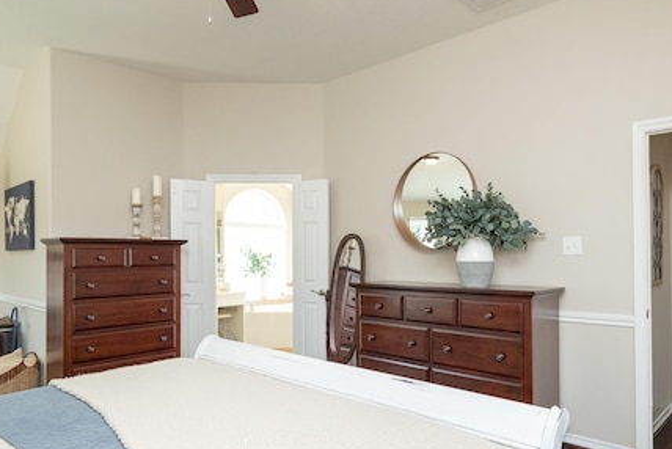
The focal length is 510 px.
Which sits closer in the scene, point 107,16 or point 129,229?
point 107,16

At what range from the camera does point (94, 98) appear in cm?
422

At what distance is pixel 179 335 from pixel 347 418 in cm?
276

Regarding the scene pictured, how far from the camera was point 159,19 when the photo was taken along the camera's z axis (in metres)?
3.55

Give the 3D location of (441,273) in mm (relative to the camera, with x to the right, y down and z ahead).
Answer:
(804, 375, 3751)

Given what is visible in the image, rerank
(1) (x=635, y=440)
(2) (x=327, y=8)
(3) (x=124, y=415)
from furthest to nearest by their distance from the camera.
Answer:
(2) (x=327, y=8) > (1) (x=635, y=440) > (3) (x=124, y=415)

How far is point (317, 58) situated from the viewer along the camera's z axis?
4177mm

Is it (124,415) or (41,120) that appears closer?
(124,415)

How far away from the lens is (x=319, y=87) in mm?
4767

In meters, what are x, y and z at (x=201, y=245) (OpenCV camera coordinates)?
(-1.16, 0.19, 4.54)

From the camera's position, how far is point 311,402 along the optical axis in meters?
1.58

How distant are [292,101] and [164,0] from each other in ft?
5.42

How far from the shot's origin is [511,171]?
3360mm

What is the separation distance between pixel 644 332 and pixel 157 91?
13.7ft

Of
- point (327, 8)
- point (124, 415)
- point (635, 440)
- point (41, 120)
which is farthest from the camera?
point (41, 120)

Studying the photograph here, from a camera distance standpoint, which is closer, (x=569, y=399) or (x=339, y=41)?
(x=569, y=399)

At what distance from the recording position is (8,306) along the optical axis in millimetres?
4892

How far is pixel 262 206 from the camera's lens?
6792 mm

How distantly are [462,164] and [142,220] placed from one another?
271 centimetres

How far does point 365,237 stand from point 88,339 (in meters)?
2.18

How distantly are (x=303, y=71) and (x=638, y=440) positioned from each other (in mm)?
3659

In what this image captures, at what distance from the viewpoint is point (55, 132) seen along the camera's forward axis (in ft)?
13.1

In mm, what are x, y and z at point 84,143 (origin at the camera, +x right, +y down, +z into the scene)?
(-1931, -616, 4133)
